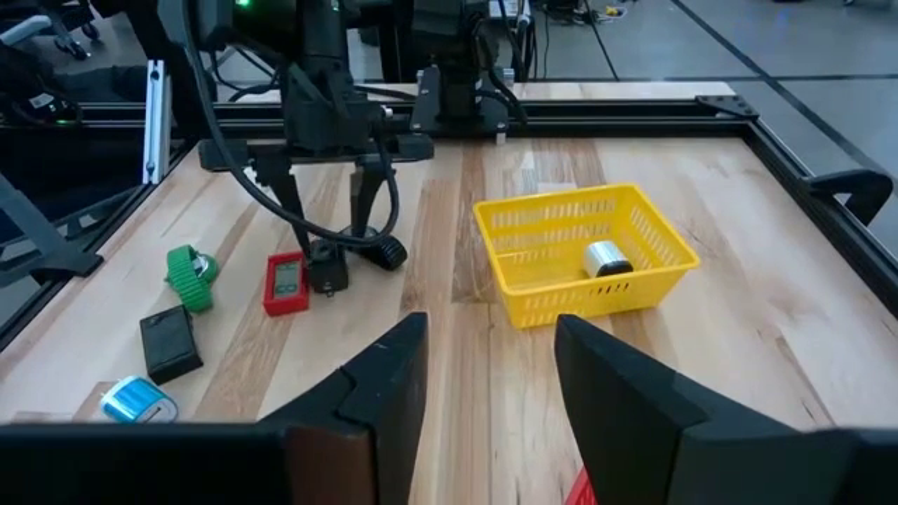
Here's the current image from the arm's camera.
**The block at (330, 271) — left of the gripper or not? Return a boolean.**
true

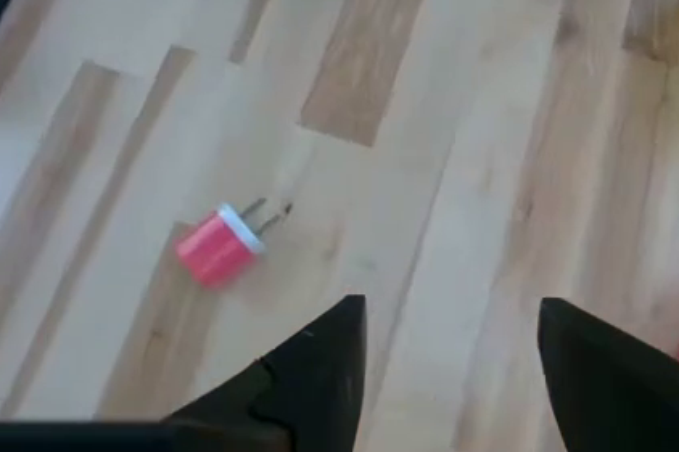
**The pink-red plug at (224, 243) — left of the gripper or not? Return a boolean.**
true

